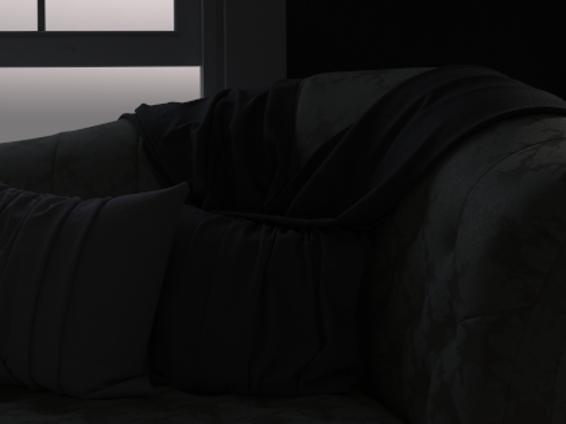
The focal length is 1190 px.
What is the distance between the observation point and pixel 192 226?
2625 millimetres

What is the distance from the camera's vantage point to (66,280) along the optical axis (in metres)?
2.45

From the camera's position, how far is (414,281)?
2.40 meters

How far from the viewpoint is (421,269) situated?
2.37m

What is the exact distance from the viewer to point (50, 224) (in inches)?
100

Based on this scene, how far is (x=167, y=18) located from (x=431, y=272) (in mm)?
1521

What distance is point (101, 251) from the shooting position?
2.48 metres

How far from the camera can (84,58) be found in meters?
3.44

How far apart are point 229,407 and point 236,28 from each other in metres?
1.40

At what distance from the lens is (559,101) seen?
95.1 inches

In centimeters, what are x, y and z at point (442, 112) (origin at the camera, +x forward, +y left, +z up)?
(247, -33, 21)

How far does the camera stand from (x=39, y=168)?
2.87 metres

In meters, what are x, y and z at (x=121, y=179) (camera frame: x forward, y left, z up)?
(2.85, 0.39, 0.08)

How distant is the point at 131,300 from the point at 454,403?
2.40ft

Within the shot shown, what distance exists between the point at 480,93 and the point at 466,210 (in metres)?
0.38

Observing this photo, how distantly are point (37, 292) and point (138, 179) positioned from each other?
0.49 metres

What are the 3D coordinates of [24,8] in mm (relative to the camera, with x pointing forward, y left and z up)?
(3423, 753, 594)

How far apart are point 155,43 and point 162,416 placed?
149cm
